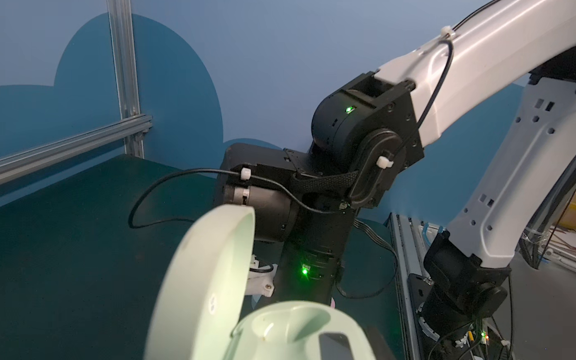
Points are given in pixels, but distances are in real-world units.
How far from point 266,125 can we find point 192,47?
0.731 ft

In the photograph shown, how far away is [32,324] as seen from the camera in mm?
327

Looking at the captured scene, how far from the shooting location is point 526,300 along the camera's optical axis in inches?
19.66

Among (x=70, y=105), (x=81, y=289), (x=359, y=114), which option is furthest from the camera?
(x=70, y=105)

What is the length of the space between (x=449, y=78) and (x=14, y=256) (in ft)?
1.872

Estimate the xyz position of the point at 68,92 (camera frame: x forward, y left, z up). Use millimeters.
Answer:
(562, 438, 164)

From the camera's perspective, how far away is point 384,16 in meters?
0.515

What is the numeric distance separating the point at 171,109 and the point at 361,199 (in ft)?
1.987

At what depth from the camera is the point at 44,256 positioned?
1.343 feet

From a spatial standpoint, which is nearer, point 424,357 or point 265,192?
point 424,357

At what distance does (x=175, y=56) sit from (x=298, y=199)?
1.850 ft

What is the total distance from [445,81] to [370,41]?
381mm

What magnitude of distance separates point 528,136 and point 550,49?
3.62 inches

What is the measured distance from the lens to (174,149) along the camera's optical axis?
0.718 metres

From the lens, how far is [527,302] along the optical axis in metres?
0.500

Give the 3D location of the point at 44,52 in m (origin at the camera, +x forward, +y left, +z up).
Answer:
(0.509, 0.438, 0.215)

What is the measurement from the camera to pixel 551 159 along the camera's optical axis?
0.283 m

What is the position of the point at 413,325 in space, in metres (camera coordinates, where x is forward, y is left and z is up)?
(0.407, -0.185, -0.200)

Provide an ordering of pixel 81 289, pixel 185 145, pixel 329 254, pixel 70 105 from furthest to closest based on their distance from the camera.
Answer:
pixel 185 145
pixel 70 105
pixel 81 289
pixel 329 254

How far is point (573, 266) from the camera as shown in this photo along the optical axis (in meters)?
0.589

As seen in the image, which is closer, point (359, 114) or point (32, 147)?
point (359, 114)

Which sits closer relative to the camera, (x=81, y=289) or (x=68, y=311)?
(x=68, y=311)

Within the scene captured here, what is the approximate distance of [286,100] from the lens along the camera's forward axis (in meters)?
0.611
